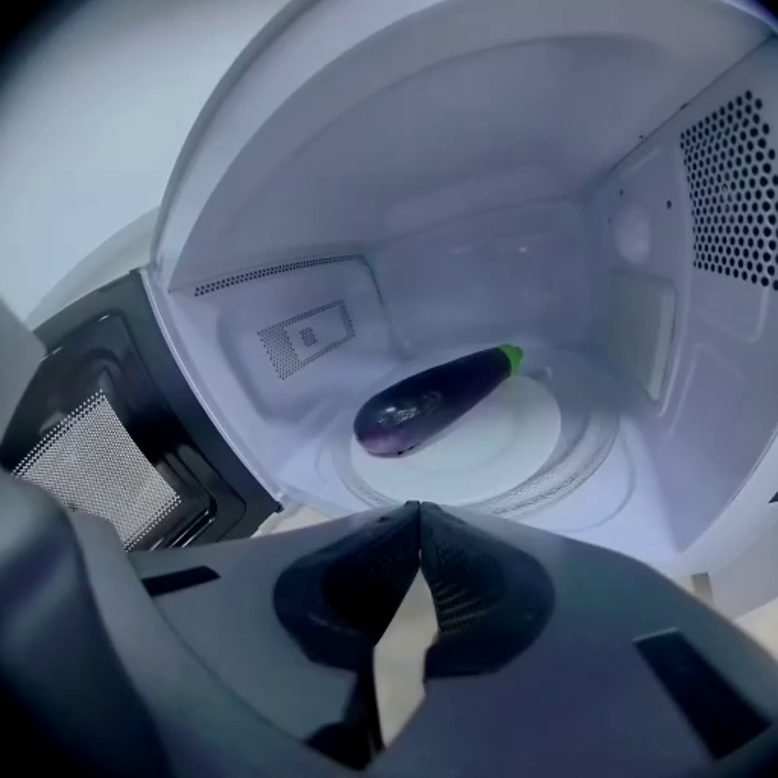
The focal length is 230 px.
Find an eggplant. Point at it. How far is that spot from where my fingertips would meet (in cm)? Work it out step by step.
Where the fingertips would meet: pixel (409, 503), depth ≈ 10.7 cm
Eggplant: pixel (397, 420), depth ≈ 15.1 cm
Ahead = object depth - fingertip depth = 15.1 - 10.7 = 4.4 cm
Right of the fingertips ≈ -1.0 cm
Down from the fingertips ≈ -3.6 cm
Distance = √(ahead² + right² + down²) = √(4.4² + (-1.0)² + (-3.6)²) = 5.8 cm
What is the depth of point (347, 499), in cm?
16.5
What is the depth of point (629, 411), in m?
0.143
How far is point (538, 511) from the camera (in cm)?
12.1
